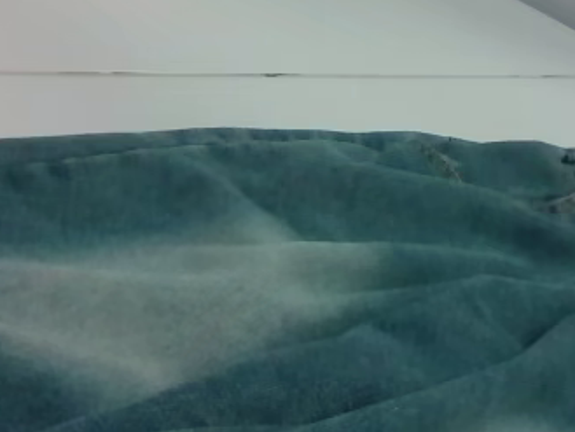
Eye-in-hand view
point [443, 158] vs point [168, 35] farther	Point [168, 35].
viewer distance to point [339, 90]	65 cm.
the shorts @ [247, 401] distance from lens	30 cm.
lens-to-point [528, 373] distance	37 cm.
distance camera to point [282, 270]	39 cm.
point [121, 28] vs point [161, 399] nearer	Point [161, 399].
